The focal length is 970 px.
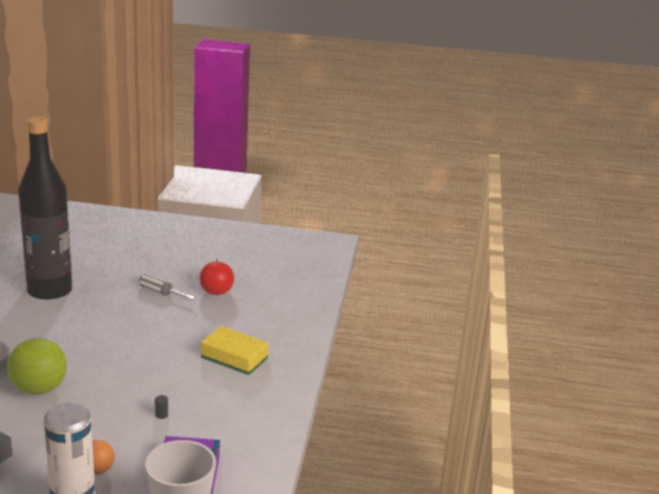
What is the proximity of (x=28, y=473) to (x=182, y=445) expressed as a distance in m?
0.22

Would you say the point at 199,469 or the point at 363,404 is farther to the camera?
the point at 363,404

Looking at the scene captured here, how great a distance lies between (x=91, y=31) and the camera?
2062mm

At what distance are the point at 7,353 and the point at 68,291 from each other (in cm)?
22.6

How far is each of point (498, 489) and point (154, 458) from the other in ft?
1.35

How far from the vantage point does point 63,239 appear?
5.158 feet

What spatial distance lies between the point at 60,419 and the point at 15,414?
25.1 centimetres

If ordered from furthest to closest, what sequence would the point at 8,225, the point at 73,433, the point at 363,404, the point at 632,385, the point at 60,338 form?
1. the point at 632,385
2. the point at 363,404
3. the point at 8,225
4. the point at 60,338
5. the point at 73,433

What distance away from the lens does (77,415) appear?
1.11 meters

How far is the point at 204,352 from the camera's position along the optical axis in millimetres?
1469

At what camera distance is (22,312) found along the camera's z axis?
5.119 ft

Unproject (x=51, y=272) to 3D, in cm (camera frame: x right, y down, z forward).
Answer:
(-45.5, 4.1, 158.1)

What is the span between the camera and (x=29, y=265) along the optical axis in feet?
5.18

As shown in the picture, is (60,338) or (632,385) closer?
(60,338)

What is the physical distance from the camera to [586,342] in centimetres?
279.9

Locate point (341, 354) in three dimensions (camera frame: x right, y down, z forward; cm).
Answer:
(3.2, 29.3, 265.5)

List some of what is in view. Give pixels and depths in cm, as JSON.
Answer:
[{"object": "ball", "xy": [102, 456], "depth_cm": 120.5}, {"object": "screwdriver", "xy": [159, 286], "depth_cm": 162.8}, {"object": "bottle", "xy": [44, 220], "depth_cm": 153.7}]

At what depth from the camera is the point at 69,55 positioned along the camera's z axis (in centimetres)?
209.3
